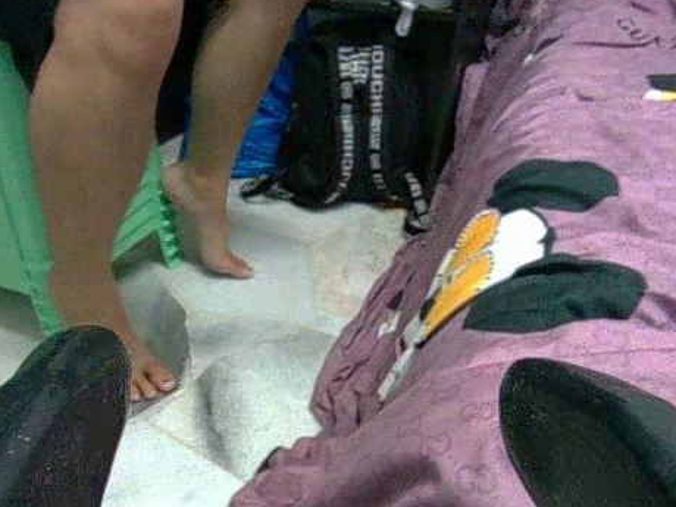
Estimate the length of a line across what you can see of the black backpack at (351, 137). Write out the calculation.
Actual size ≈ 35.2 cm
Edges: (337, 204), (377, 20)
Size in the image = √((377 − 337)² + (204 − 20)²) = 188 px
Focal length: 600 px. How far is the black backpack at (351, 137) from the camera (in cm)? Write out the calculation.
Depth = focal length × actual size / size in the image = 600 × 35.2 / 188 = 112.3 cm
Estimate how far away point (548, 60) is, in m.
0.753
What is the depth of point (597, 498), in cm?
7.6
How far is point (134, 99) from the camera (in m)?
0.584
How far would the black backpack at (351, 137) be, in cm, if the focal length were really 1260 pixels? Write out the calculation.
Depth = focal length × actual size / size in the image = 1260 × 35.2 / 188 = 235.9 cm
